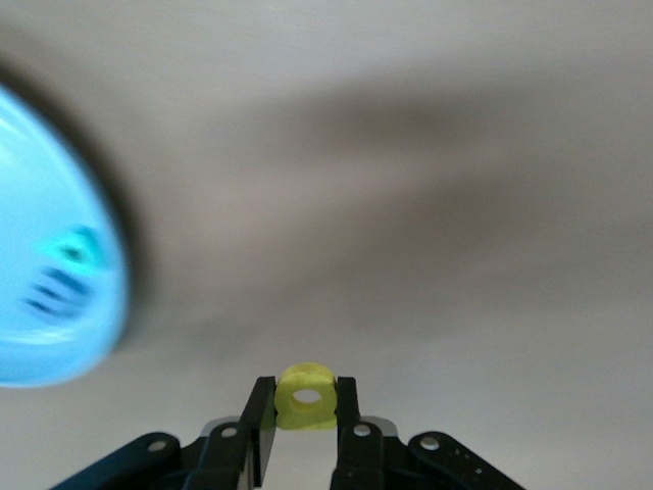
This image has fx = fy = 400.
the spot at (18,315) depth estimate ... 10 inches
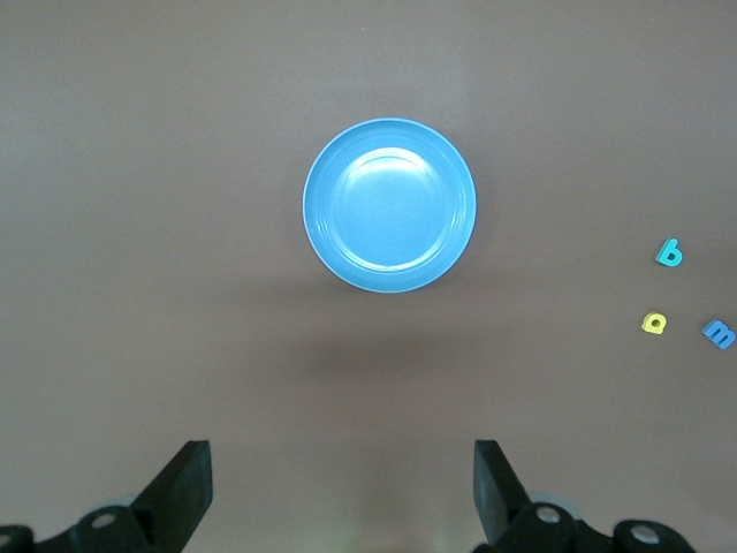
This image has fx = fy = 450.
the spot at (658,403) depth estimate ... 23 inches
